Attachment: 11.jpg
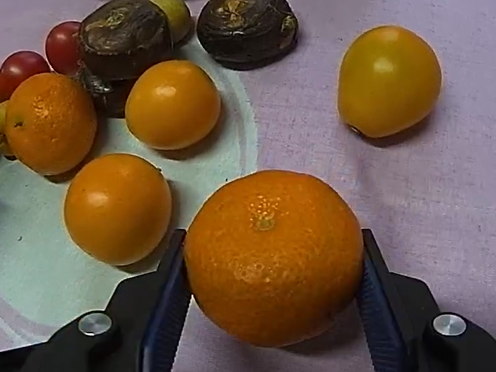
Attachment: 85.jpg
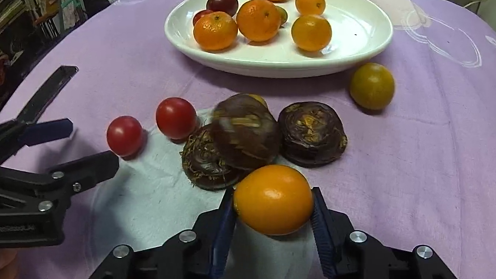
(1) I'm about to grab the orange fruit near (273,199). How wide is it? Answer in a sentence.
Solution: I'd say 3.8cm.
